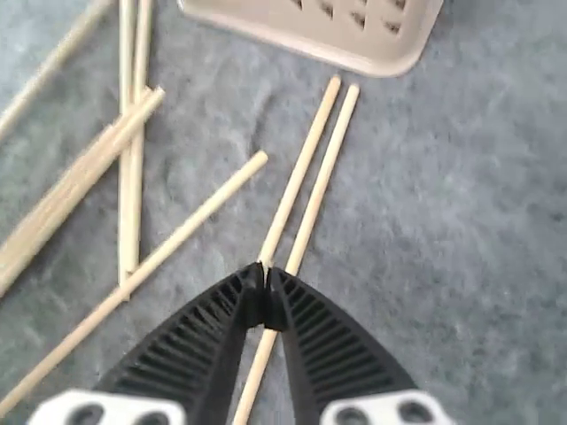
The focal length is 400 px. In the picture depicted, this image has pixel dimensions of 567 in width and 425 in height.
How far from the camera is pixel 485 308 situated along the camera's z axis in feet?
0.575

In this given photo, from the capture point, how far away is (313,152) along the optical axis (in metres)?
0.198

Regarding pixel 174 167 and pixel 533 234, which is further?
pixel 174 167

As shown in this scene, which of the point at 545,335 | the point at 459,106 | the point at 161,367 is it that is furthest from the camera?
the point at 459,106

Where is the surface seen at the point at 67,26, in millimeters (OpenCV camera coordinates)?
(-131, -110, 234)

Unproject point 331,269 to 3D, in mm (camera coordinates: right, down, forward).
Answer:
(18, 26, 185)

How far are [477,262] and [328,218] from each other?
70 mm

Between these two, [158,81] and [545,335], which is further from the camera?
[158,81]

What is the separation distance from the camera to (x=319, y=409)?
0.079m

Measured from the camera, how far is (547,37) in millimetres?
204

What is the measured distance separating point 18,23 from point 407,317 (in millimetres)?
275

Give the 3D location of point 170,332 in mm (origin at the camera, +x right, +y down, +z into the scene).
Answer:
(-30, 29, 97)

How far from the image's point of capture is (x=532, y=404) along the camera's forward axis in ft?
0.540

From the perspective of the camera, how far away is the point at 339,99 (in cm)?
20.5

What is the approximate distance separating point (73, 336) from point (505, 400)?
0.193 metres

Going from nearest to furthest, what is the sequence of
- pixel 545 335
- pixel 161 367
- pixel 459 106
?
pixel 161 367
pixel 545 335
pixel 459 106

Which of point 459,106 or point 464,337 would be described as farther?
point 459,106

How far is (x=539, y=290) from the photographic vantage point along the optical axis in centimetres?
17.5

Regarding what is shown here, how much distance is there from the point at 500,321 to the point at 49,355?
0.671ft

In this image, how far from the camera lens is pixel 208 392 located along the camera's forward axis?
82 mm

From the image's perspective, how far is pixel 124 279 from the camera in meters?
0.191

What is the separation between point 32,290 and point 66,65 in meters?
0.125

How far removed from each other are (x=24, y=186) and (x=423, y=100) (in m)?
0.210
